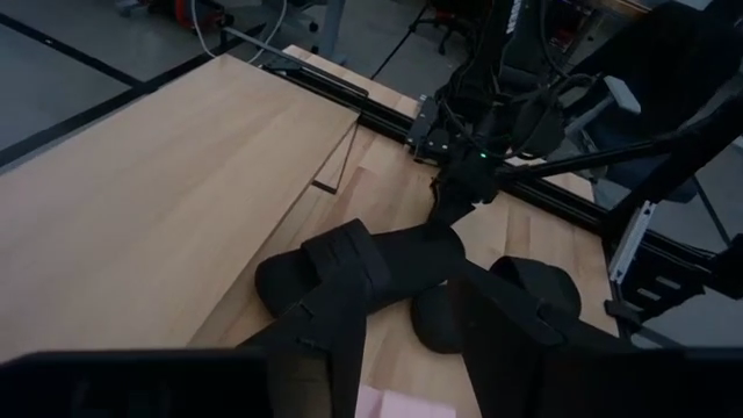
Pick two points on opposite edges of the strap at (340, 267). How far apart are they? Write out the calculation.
Physical span ≈ 7.6 cm
Opposite edges: (321, 279), (376, 248)
Span in pixels = √((376 − 321)² + (279 − 248)²) = 63 px
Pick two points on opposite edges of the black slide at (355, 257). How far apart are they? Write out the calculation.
Physical span ≈ 11.0 cm
Opposite edges: (343, 225), (376, 310)
Span in pixels = √((376 − 343)² + (310 − 225)²) = 91 px
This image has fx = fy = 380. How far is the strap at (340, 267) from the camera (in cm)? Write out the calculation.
Depth = focal length × physical span / span in pixels = 380 × 7.6 / 63 = 45.8 cm
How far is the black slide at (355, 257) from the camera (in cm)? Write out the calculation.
Depth = focal length × physical span / span in pixels = 380 × 11.0 / 91 = 45.9 cm
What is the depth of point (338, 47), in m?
2.90
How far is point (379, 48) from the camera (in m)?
3.12
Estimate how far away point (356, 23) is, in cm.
332.7
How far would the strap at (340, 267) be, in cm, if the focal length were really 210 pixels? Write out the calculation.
Depth = focal length × physical span / span in pixels = 210 × 7.6 / 63 = 25.3 cm
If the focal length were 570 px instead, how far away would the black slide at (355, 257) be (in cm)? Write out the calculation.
Depth = focal length × physical span / span in pixels = 570 × 11.0 / 91 = 68.9 cm
